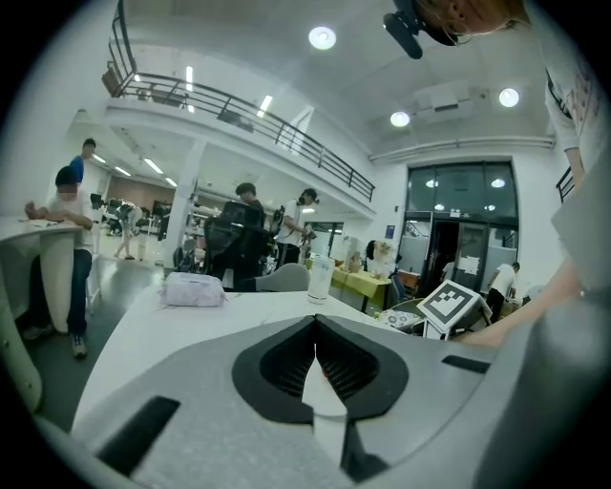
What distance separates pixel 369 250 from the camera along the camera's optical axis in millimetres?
4761

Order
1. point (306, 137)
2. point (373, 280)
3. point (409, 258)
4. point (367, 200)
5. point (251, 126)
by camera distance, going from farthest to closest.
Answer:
point (367, 200), point (409, 258), point (306, 137), point (251, 126), point (373, 280)

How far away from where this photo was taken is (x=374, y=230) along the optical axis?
5.071 metres

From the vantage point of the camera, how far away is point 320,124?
3.590 metres

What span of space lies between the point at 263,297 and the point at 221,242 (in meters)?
0.768

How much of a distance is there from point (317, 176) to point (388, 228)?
307.4 cm

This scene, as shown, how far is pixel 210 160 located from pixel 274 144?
61.56 inches

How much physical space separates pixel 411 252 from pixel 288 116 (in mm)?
6624

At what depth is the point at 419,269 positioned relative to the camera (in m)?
3.878

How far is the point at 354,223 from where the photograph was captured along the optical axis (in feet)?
19.018

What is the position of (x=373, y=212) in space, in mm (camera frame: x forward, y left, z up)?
(5123, -2432, 1234)

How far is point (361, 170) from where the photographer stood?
190.32 inches

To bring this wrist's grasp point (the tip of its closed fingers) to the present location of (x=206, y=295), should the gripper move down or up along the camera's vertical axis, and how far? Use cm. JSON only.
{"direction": "down", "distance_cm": 8.1}

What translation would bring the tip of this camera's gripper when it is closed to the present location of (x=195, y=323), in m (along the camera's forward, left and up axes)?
(0.142, 0.265, -0.123)

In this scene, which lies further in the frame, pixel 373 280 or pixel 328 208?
pixel 328 208

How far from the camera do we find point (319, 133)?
3615mm

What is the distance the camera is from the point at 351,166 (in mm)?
4528

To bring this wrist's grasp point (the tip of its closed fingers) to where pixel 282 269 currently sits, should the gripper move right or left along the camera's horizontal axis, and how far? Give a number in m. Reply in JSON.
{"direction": "left", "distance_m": 0.233}

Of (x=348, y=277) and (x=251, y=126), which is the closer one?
(x=348, y=277)

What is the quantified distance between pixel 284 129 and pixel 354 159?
2659 millimetres

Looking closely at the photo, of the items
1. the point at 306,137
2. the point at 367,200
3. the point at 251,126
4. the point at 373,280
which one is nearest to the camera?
the point at 373,280

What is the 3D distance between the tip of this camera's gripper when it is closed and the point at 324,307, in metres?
0.463

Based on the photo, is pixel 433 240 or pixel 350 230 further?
pixel 350 230

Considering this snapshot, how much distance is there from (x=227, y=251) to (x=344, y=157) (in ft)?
15.514

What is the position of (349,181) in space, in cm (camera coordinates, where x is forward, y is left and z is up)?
(452.2, -135.9, 212.1)

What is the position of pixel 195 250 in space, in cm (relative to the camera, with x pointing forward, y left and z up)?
(239.2, 222.3, -10.9)

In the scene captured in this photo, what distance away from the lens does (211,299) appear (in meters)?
0.335
